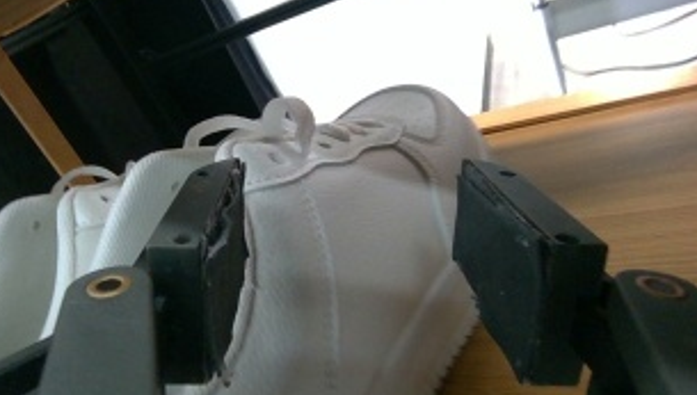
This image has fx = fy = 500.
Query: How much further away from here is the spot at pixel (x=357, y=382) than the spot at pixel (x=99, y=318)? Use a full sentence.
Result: The range offset of the spot at pixel (x=357, y=382) beyond the spot at pixel (x=99, y=318) is 7.7 centimeters.
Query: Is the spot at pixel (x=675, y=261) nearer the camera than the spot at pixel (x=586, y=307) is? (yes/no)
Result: no
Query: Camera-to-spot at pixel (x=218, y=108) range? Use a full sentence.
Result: The distance from the camera to the spot at pixel (x=218, y=108) is 160.6 centimeters.
